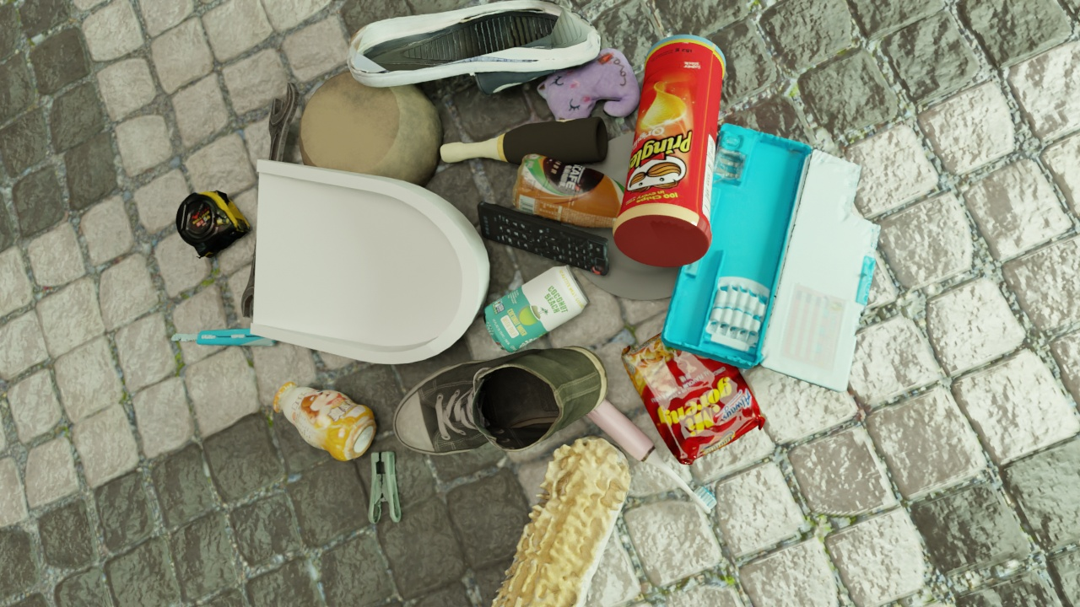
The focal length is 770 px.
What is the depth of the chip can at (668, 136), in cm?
72.8
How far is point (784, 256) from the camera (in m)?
0.718
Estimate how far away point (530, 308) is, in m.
0.763
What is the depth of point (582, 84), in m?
0.799
